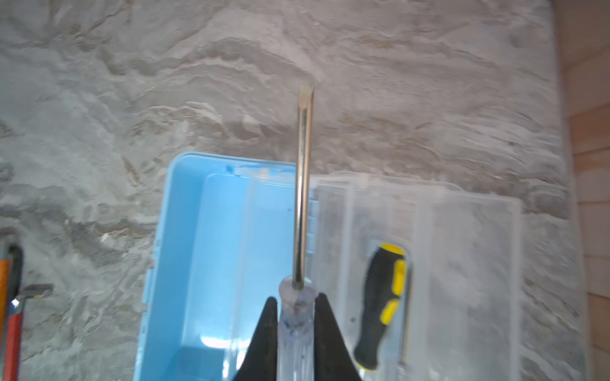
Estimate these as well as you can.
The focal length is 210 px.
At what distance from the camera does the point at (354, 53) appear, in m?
0.308m

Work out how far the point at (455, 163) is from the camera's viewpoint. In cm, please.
28.3cm

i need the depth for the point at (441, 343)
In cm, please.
26.1cm

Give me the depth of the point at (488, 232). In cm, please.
27.2cm

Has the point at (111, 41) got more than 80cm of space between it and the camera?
no

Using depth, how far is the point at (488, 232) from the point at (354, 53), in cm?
28.7cm

